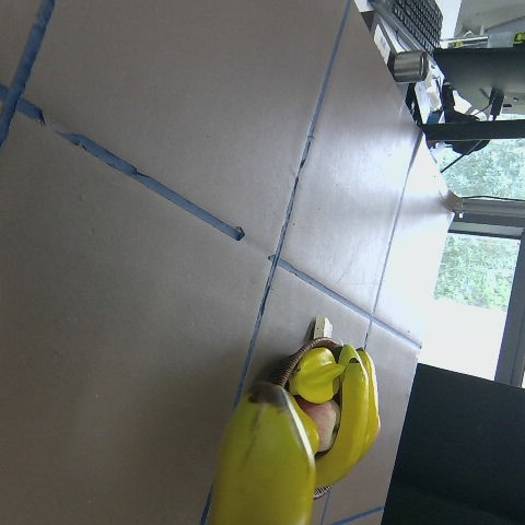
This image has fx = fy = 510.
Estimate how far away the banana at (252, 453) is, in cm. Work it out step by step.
Physical size ≈ 3.0 cm
Edges: (220, 453), (311, 453)
Apparent size = 311 − 220 = 91 px
Depth = focal length × physical size ÷ apparent size = 510 × 3.0 ÷ 91 = 16.8 cm
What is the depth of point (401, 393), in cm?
121.0
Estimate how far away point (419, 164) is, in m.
1.08
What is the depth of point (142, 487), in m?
0.51
